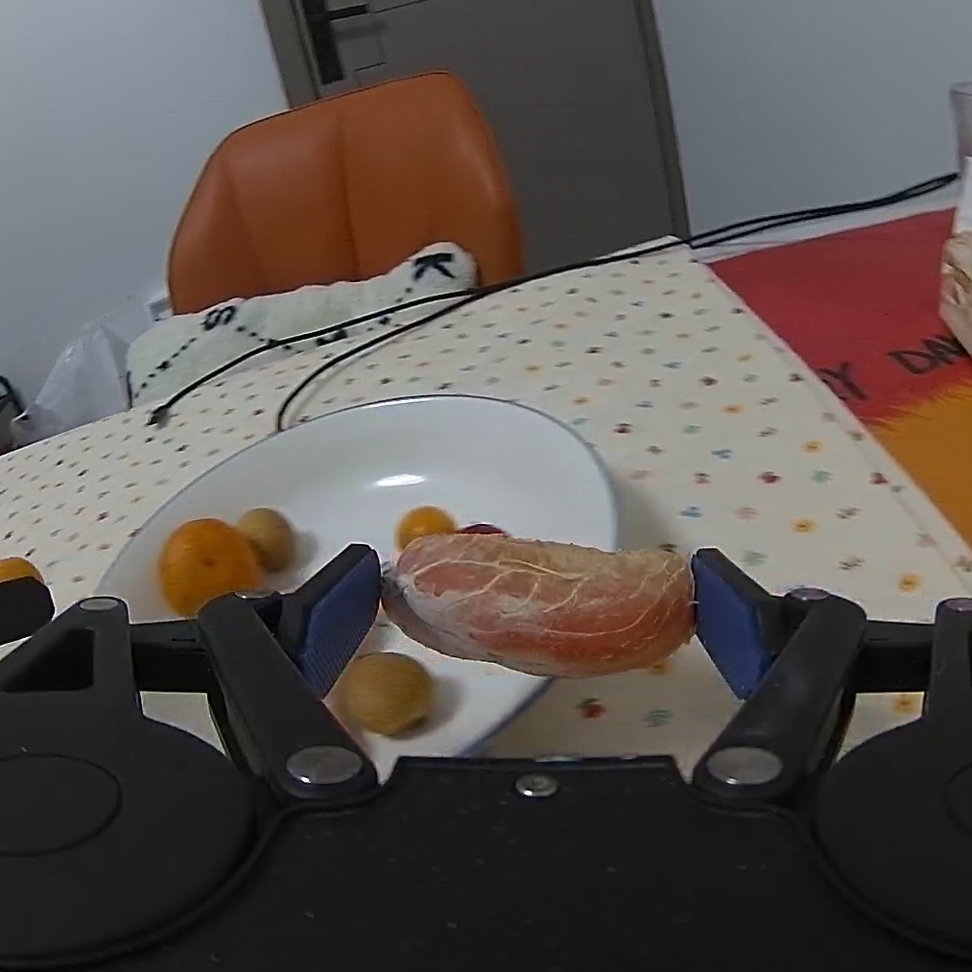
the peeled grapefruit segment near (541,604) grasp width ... 2.4 centimeters
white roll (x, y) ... Not visible
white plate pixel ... (517,446)
